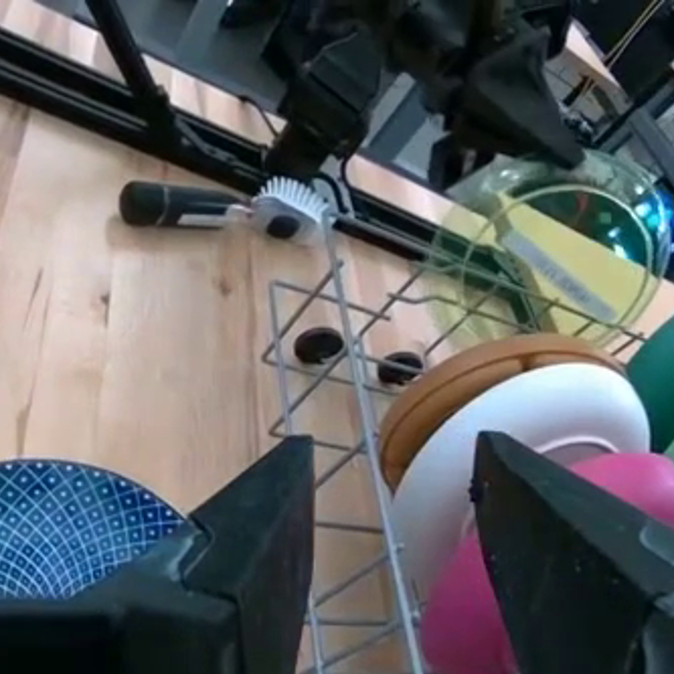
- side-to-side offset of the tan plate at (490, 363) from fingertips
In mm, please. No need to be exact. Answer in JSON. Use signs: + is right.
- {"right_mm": 86}
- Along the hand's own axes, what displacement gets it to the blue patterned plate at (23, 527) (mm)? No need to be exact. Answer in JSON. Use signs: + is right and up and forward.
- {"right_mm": -183, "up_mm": -158, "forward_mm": 211}
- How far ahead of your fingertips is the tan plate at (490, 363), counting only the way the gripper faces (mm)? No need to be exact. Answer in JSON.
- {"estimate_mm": 282}
